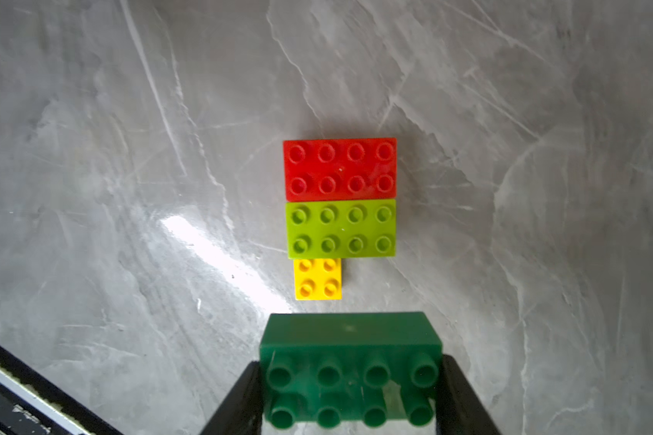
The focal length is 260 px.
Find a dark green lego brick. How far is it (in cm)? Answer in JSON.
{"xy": [347, 367], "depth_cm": 8.9}
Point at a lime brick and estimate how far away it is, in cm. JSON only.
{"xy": [347, 227], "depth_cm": 15.0}
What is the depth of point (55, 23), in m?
0.172
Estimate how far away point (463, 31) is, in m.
0.170
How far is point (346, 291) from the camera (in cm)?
19.6
